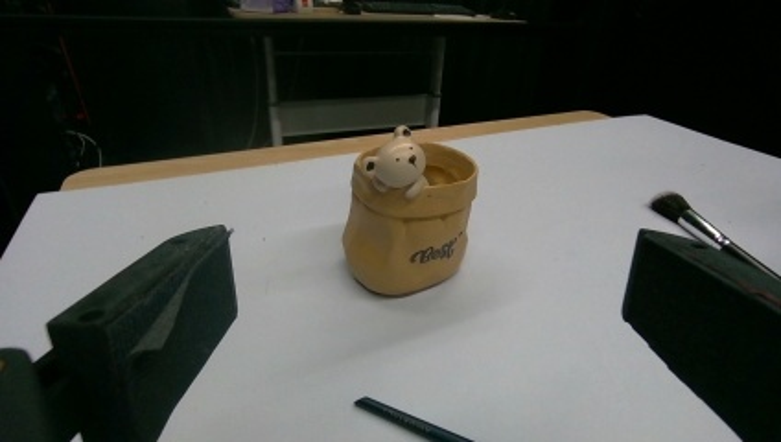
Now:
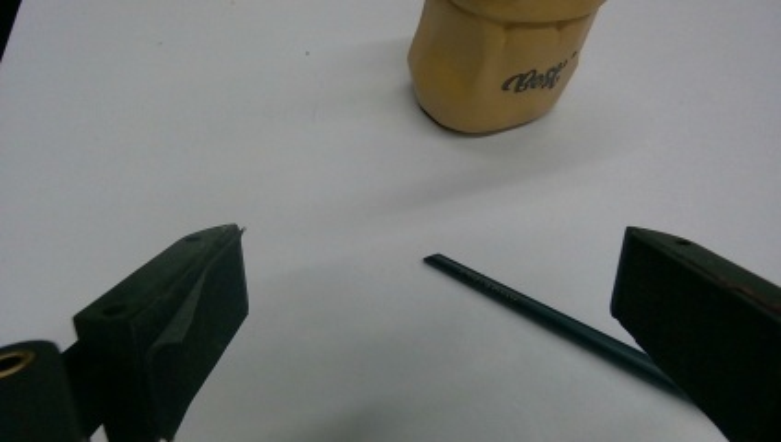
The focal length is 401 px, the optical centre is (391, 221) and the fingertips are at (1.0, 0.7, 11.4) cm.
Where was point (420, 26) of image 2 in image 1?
[348, 219]
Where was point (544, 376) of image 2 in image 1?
out of view
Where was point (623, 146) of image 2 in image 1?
[514, 296]
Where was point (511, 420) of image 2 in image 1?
out of view
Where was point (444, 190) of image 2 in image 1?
[372, 342]
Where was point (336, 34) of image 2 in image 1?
[287, 222]
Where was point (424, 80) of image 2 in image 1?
[353, 257]
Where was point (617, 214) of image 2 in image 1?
[512, 350]
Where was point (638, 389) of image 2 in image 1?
out of view
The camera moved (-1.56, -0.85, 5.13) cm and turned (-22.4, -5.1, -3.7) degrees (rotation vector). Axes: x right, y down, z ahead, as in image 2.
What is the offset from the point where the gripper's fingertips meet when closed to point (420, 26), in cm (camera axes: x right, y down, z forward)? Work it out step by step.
Same point in image 1: (348, 219)
Lens distortion: small
With the camera's turn undone = (348, 219) rotated by (22.4, 5.1, 3.7) degrees = (388, 52)
Shift in x = 388 − 420 = -32 px
Pixels from centre = 388 − 391 = -3 px
Depth = (focal length × move right − pixels from centre × move ahead) / shift = (401 × (-1.56) − (-3) × 5.13) / (-32) = (-625.56 − (-15.39)) / (-32) = -610.17 / (-32) = 19.1 cm
Right of the camera = (x − centre x) × depth / focal length = (420 − 391) × 19.1 / 401 = 1.4 cm
Down from the camera = (y − centre y) × depth / focal length = (26 − 221) × 19.1 / 401 = -9.3 cm
Offset = (right, down, depth) − fingertips = (1.4, -9.3, 19.1) − (1.0, 0.7, 11.4) = (0.4, -10.0, 7.7) cm
If I closed now, would that point be between the fingertips? no
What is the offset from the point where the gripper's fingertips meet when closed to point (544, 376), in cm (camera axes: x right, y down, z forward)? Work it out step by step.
Same point in image 1: out of view, so can't triangulate
Estimated depth ≈ 13.7 cm
Right of the camera = (x − centre x) × depth / focal length = (544 − 391) × 13.7 / 401 = 5.2 cm
Down from the camera = (y − centre y) × depth / focal length = (376 − 221) × 13.7 / 401 = 5.3 cm
Offset = (right, down, depth) − fingertips = (5.2, 5.3, 13.7) − (1.0, 0.7, 11.4) = (4.2, 4.6, 2.3) cm
If I closed now, would that point be between the fingertips? no
